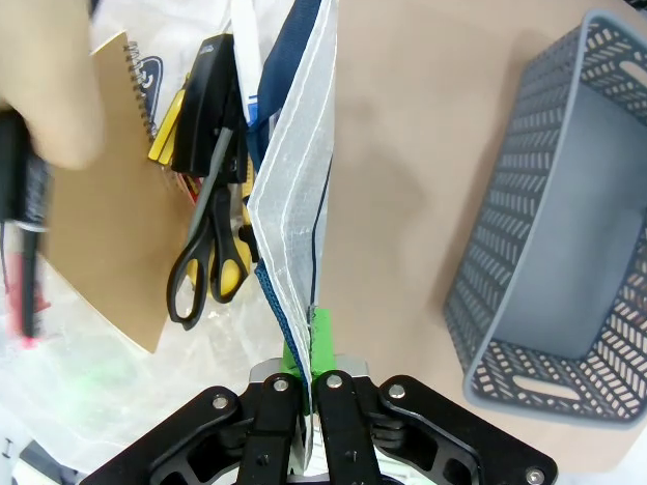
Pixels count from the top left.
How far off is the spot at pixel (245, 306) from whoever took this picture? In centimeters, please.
36.1 cm
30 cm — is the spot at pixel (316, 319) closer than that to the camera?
Yes
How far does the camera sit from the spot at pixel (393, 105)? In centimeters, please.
32.9 cm
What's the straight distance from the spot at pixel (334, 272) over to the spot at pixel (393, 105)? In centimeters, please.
16.8 cm
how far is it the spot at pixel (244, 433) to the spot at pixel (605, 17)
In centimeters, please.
32.1 cm
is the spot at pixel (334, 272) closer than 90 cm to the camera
Yes
